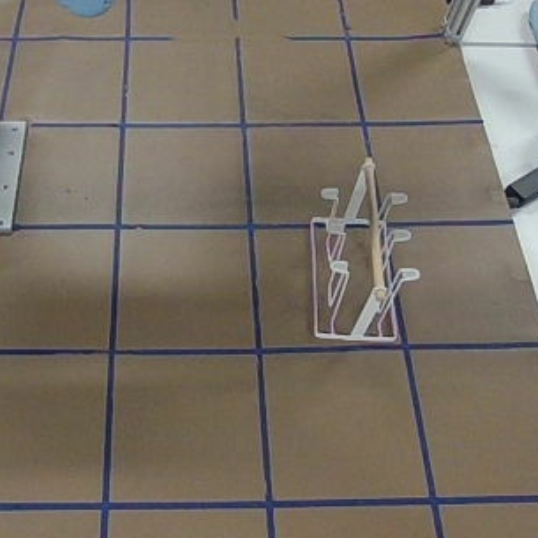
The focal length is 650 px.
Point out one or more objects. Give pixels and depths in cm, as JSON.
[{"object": "black power adapter", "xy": [533, 184], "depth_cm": 128.8}, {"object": "white wire cup rack", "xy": [355, 283], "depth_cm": 111.7}]
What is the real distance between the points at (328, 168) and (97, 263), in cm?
47.6
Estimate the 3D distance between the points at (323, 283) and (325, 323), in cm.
7.4
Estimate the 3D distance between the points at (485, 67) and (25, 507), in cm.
132.3
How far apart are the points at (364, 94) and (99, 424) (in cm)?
84.4
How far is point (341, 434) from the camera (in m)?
0.991
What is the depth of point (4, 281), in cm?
112.6
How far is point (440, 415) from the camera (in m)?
1.004
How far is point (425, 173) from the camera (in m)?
1.229
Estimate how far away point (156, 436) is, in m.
0.994
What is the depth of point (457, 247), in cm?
115.0
